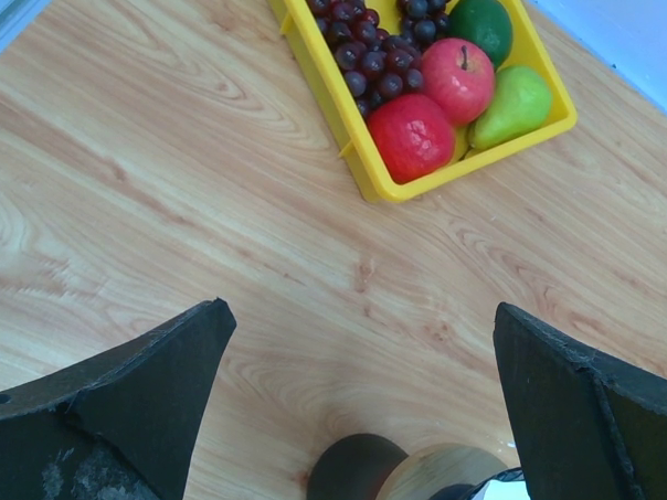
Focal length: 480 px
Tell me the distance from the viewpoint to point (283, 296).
I'd estimate 39.1cm.
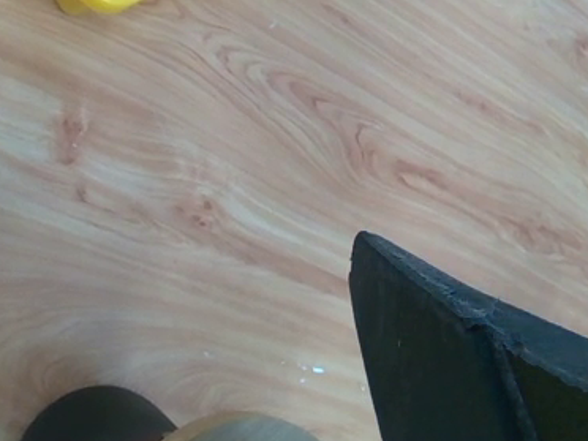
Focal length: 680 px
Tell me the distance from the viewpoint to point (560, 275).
I'd estimate 59.6cm.
